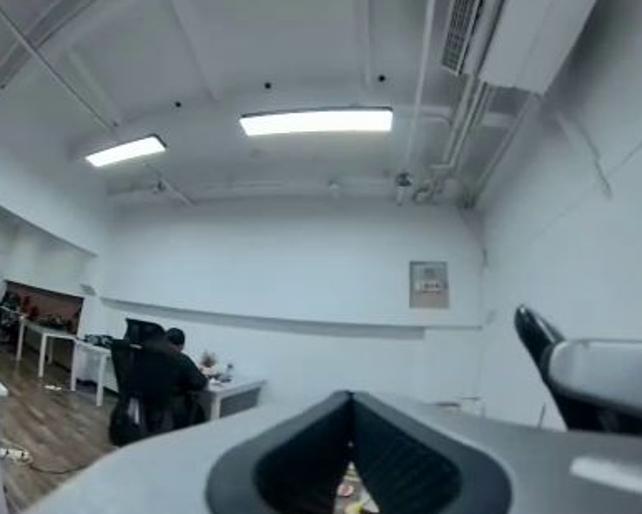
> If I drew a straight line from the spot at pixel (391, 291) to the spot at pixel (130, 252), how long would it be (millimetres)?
distance from the spot at pixel (391, 291) to the spot at pixel (130, 252) is roughly 3980 millimetres
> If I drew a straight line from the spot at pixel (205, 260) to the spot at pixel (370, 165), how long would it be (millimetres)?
distance from the spot at pixel (205, 260) to the spot at pixel (370, 165) is roughly 2440 millimetres
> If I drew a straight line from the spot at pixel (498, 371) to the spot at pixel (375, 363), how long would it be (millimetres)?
distance from the spot at pixel (498, 371) to the spot at pixel (375, 363) is roughly 1285 millimetres
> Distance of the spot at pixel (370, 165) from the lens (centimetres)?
From where the picture was taken, the spot at pixel (370, 165) is about 289.2 centimetres away.
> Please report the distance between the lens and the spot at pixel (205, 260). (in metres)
Along the camera's viewing axis, the spot at pixel (205, 260) is 3.238 metres out.
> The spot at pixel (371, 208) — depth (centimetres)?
The spot at pixel (371, 208) appears at a camera distance of 307.2 centimetres.
